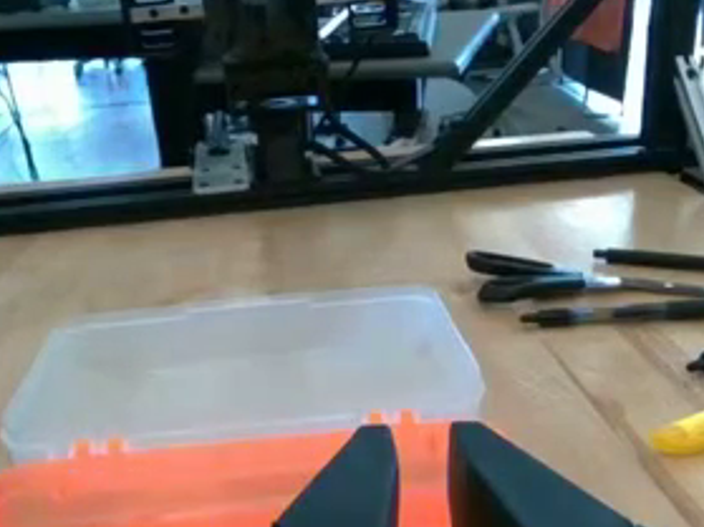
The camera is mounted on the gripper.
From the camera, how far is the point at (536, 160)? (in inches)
around 31.5 inches
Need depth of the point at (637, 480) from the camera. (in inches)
around 14.4 inches
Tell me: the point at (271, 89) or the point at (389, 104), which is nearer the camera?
the point at (271, 89)
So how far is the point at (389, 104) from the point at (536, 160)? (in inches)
around 13.0 inches
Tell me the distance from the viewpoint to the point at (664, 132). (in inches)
around 30.9 inches
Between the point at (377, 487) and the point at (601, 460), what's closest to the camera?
the point at (377, 487)
